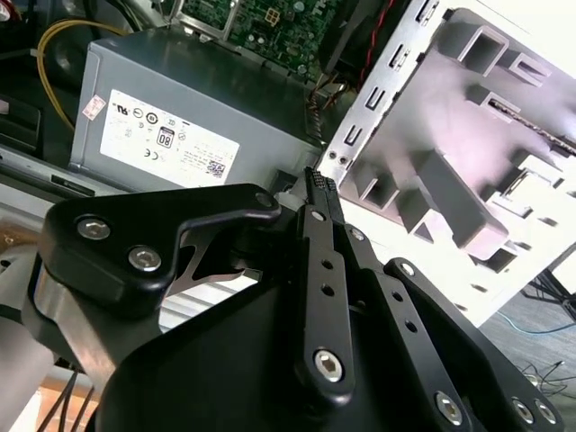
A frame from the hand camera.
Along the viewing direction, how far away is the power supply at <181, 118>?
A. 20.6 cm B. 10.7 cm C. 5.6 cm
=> A
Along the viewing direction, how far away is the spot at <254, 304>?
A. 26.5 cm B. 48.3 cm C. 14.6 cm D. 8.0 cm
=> D
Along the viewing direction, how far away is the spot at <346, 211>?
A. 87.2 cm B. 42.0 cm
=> B
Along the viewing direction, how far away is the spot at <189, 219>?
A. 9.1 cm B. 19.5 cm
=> A
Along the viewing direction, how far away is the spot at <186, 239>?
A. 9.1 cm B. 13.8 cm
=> A
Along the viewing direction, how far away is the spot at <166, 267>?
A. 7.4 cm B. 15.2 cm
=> A
